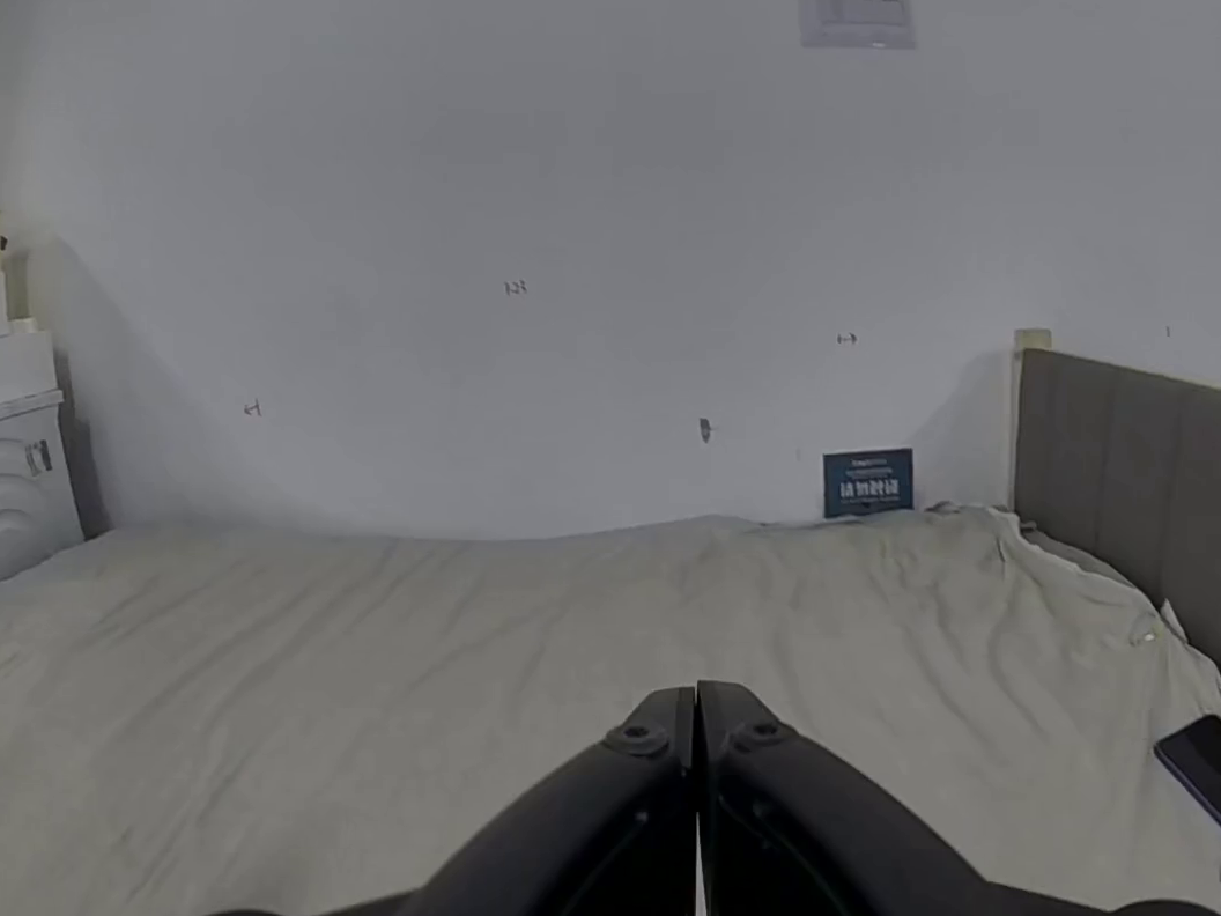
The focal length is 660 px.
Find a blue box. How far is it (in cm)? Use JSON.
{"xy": [872, 481], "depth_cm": 124.6}
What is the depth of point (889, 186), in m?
1.157
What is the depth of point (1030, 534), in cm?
96.4
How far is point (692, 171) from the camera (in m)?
1.150
